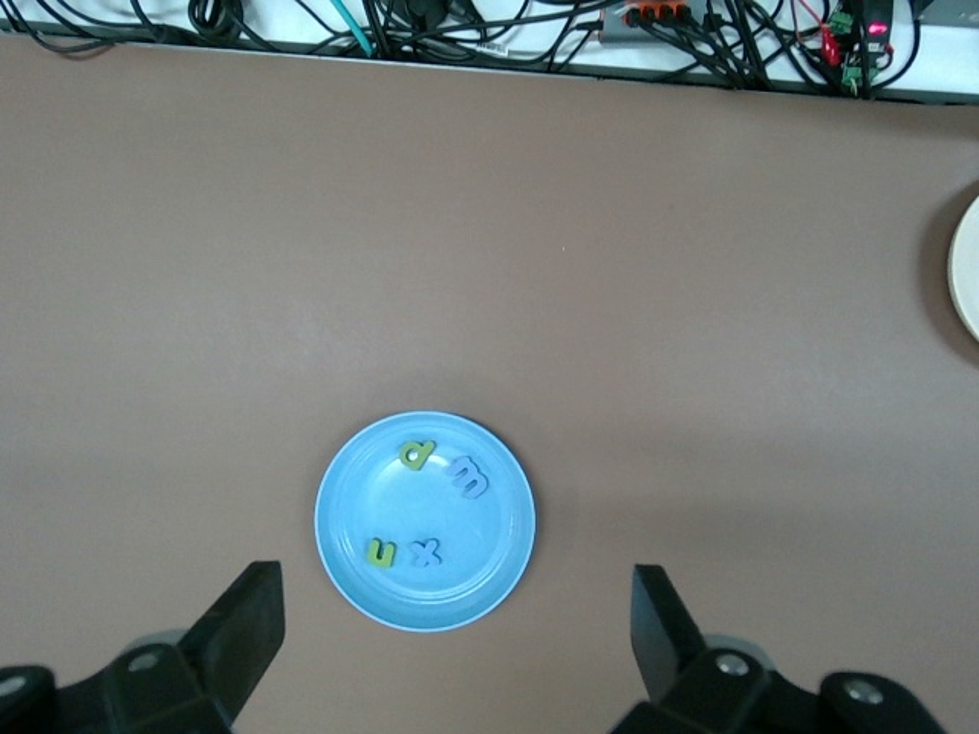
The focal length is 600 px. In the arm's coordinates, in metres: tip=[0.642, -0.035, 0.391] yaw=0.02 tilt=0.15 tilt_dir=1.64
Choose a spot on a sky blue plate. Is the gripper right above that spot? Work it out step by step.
Sky blue plate: pixel (422, 523)
Where the gripper would land: (488, 467)
Gap right in the picture ≈ -0.062 m
Gap up in the picture ≈ -0.052 m
Picture right, in the arm's axes = (cos(yaw), sin(yaw)) = (cos(0.02), sin(0.02)) = (1.000, 0.020)
Picture up, in the arm's axes = (-sin(yaw), cos(yaw)) = (-0.020, 1.000)
Move = gap right · picture right + gap up · picture up = -0.062 · (1.000, 0.020) + (-0.052) · (-0.020, 1.000) = (-0.061, -0.053) m
Goal = tip + move = (0.642, -0.035) + (-0.061, -0.053) = (0.581, -0.088) m
Length of the move = √((-0.061)² + (-0.053)²) = 0.081 m
Lined up (within 0.02 m)? 0.081 ≥ 0.02, so no
